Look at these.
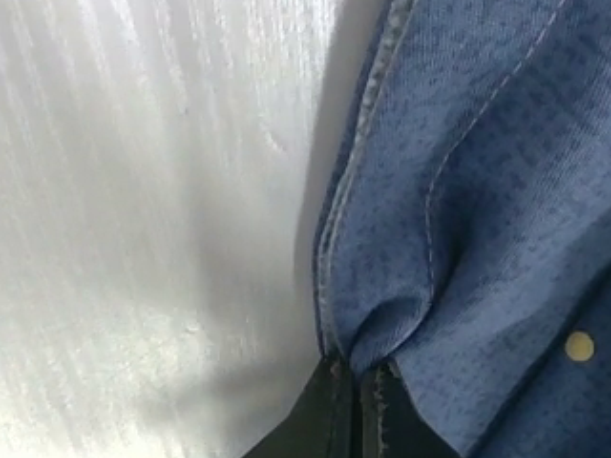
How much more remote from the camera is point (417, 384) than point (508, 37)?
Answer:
3.5 centimeters.
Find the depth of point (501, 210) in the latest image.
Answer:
12.7 centimeters.
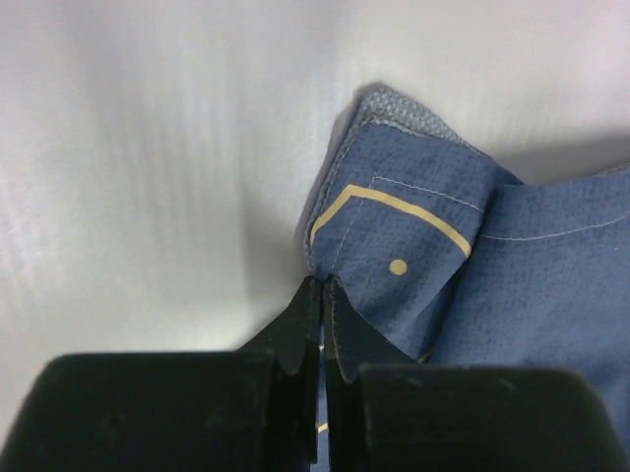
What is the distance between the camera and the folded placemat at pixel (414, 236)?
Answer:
14.1 centimeters.
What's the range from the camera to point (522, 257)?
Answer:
14.3 centimeters.
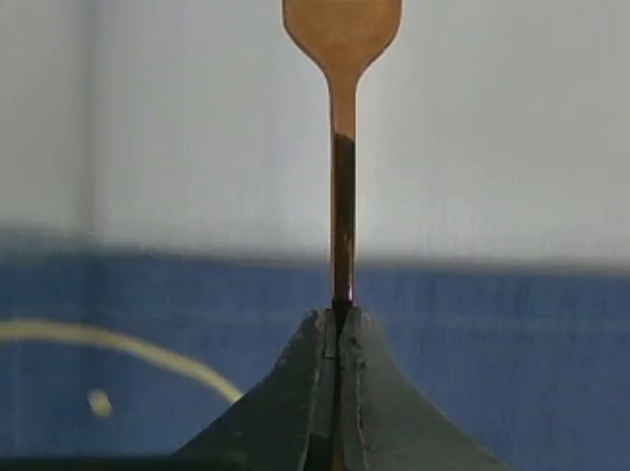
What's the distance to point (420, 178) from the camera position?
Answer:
28.1 centimeters.
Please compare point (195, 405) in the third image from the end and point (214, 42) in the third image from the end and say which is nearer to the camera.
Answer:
Point (214, 42) in the third image from the end.
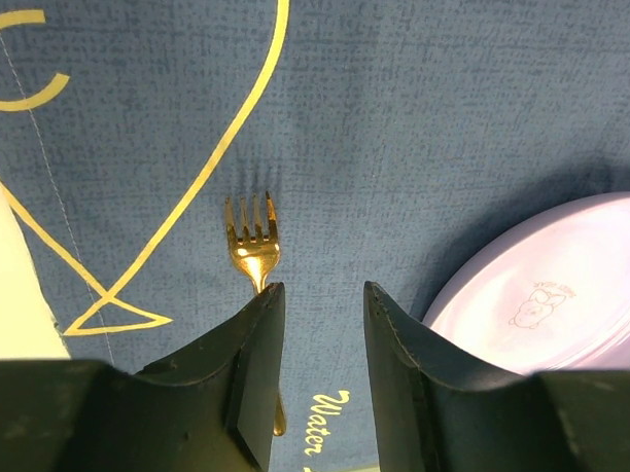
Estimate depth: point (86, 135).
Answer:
14.8 centimeters.
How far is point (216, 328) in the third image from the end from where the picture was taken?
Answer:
13.7 centimeters.
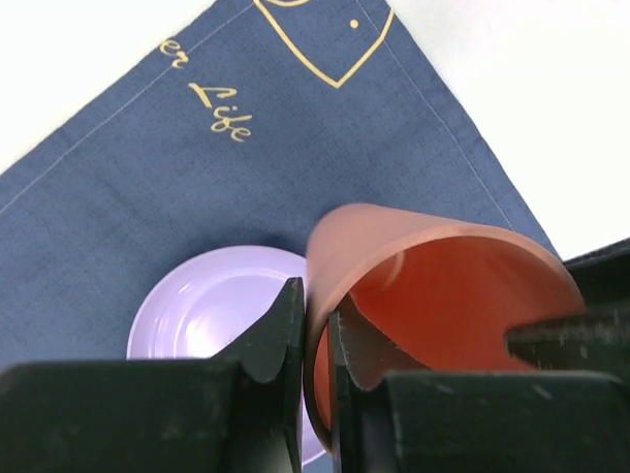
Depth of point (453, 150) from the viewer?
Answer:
33.3 centimeters.
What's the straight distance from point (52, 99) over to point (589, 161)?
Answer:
44.7 centimeters.
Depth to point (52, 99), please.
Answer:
31.5 centimeters.
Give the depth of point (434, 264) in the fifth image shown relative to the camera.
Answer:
19.8 centimeters.
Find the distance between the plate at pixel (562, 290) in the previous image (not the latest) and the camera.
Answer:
25.5 centimeters.
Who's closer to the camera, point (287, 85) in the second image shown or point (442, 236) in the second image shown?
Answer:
Point (287, 85) in the second image shown.
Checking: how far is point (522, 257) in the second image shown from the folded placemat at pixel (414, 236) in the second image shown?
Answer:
4.3 centimeters.
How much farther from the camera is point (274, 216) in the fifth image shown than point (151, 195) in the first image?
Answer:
22.2 centimeters.
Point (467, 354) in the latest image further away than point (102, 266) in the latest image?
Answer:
No.
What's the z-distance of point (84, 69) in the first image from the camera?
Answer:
10.0 centimeters.
